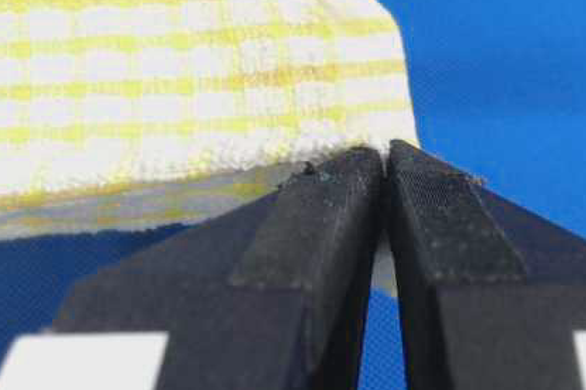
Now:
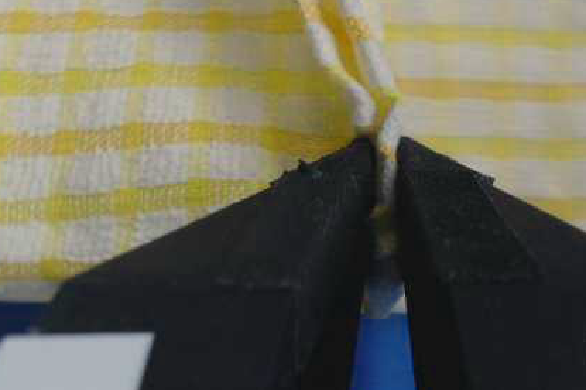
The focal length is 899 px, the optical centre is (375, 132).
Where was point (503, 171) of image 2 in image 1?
hidden
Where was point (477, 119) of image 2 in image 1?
hidden
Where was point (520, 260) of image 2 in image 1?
on the gripper
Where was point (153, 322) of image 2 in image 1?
on the gripper
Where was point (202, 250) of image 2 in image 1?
on the gripper
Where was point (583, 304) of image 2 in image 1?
on the gripper
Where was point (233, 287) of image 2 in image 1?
on the gripper
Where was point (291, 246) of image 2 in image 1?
on the gripper
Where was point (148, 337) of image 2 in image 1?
on the gripper
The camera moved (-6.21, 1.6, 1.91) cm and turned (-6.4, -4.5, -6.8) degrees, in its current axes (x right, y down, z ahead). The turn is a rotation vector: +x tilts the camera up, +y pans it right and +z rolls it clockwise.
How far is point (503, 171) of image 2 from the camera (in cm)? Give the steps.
In image 1: hidden, so can't triangulate
Depth by eye ≈ 19.7 cm
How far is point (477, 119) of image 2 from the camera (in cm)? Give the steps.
In image 1: hidden, so can't triangulate
Depth by eye ≈ 20.0 cm
